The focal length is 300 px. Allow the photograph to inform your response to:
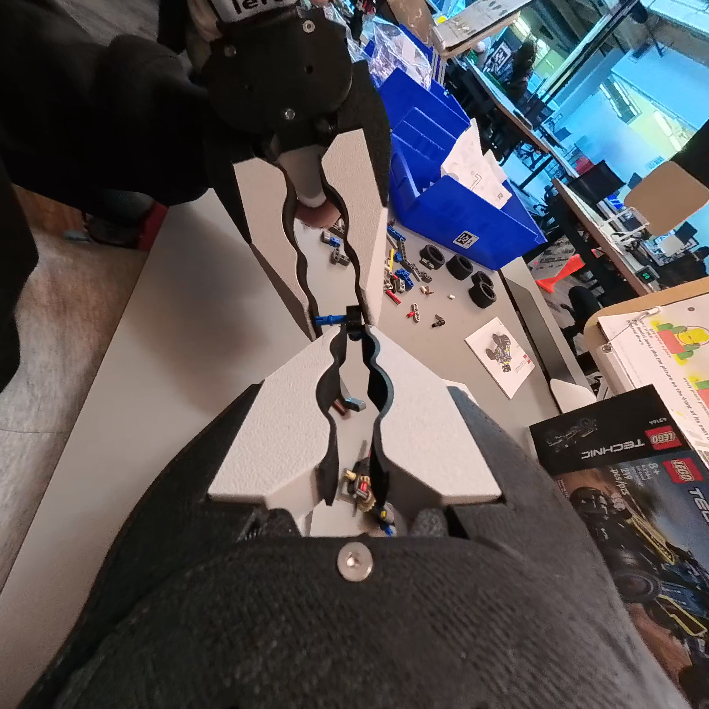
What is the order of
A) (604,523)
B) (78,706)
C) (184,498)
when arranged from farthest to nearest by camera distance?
(604,523) → (184,498) → (78,706)

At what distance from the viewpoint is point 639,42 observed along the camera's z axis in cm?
445.9

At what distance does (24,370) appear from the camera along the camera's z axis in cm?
21.4

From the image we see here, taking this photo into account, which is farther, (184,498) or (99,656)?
(184,498)

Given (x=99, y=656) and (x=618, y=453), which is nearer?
(x=99, y=656)

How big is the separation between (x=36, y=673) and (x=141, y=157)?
0.286 metres

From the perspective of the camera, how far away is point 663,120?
424.6 cm

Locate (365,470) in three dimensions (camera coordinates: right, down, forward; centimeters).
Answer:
(0.9, 9.1, 23.5)

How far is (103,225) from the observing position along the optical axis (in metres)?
0.310

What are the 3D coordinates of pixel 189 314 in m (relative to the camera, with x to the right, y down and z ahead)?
(-0.129, -0.031, 0.232)

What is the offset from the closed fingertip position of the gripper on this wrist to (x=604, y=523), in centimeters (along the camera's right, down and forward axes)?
(25.4, 18.6, 15.0)

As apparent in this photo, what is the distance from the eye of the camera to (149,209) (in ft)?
0.970

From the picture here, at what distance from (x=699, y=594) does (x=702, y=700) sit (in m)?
0.071

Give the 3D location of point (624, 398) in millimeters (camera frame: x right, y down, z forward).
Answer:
(293, 48, 323)

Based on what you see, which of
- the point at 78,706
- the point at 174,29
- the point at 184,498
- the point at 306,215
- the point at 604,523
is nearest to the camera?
the point at 78,706

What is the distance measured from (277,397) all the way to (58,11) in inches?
12.09

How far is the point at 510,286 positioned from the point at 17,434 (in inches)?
29.58

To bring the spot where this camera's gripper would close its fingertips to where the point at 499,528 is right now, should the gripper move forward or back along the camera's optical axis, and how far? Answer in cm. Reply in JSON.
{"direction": "back", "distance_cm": 9.5}

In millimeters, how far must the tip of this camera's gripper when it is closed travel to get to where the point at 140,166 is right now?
208

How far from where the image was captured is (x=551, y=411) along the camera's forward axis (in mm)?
466

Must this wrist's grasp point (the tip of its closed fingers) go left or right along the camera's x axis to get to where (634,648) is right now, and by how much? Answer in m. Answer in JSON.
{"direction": "right", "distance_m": 0.041}

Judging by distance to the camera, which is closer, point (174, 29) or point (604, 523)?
point (604, 523)

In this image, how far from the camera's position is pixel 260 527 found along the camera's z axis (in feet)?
0.199

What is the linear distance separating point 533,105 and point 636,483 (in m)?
4.135

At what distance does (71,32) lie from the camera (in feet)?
0.618

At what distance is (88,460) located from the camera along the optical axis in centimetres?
16.1

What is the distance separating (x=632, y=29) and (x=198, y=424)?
25.504 feet
